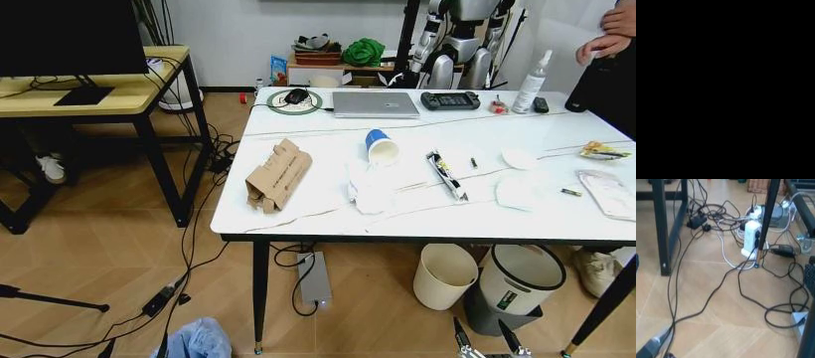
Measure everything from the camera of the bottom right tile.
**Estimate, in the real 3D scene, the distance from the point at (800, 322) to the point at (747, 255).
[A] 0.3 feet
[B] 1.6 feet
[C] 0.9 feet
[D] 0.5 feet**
[B]

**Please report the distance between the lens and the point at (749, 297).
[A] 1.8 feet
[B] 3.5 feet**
[B]

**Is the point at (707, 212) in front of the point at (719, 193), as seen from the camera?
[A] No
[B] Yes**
[B]

